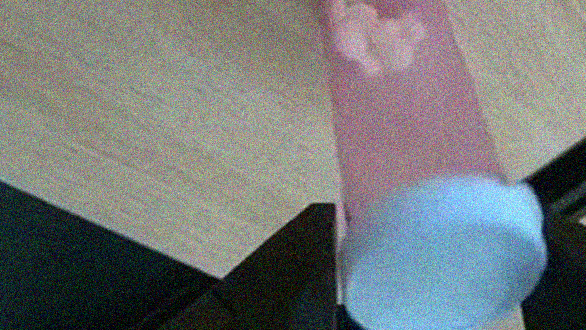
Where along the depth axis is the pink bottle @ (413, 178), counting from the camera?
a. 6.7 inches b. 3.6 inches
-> b.
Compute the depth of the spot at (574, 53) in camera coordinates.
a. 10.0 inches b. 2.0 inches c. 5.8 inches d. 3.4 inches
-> c.
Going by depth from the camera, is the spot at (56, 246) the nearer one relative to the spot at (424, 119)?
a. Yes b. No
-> b.
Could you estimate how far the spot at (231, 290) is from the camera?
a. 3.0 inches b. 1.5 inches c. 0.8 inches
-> a.
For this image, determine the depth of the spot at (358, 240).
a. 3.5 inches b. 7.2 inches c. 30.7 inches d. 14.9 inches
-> a.
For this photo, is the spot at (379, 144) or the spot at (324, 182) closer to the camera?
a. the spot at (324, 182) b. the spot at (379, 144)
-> b.
